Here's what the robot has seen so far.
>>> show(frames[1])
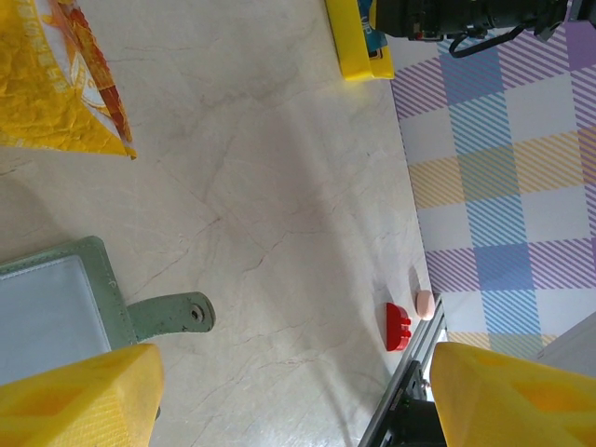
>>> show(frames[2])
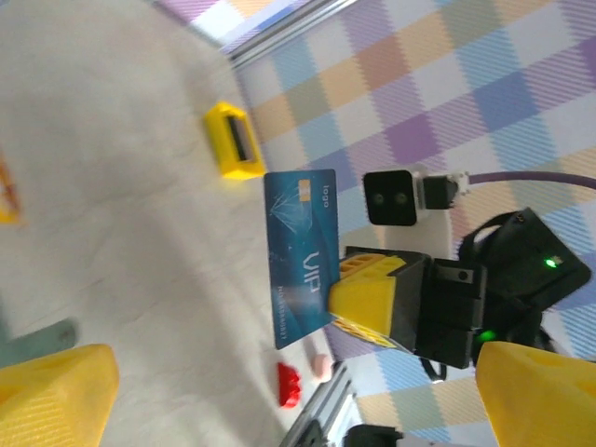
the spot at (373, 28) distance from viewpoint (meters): 0.76
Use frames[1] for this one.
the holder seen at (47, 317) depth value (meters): 0.16
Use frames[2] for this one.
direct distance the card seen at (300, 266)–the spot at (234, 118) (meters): 0.51
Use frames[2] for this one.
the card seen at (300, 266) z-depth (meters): 0.18
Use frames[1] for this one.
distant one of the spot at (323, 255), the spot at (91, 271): spot at (323, 255)
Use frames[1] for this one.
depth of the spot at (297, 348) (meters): 0.32
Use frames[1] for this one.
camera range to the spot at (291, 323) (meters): 0.31
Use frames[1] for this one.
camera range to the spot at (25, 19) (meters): 0.11
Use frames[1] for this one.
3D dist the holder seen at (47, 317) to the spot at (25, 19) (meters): 0.12
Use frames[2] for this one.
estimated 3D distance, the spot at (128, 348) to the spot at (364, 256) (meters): 0.24
